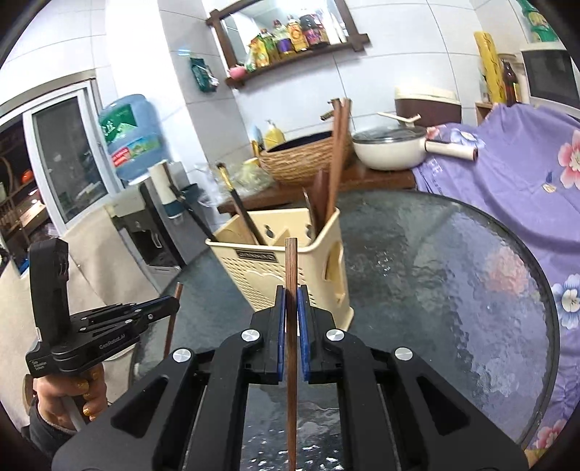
camera distance: pixel (x=377, y=413) less than pixel (x=265, y=134)? Yes or no?

yes

camera to pixel (x=234, y=237) distance pls
Use a full sentence.

As far as I can tell, pixel (x=234, y=237) is 27.7 cm from the camera.

Distance of pixel (x=341, y=58) from the lens? Use a full sentence.

Pixel (x=341, y=58) lies at roughly 80.3 cm from the camera.

Which one is closer to the lens, pixel (x=140, y=222) or pixel (x=470, y=154), in this image? Use a full sentence.

Of pixel (x=140, y=222) and pixel (x=470, y=154), the camera is closer to pixel (x=470, y=154).

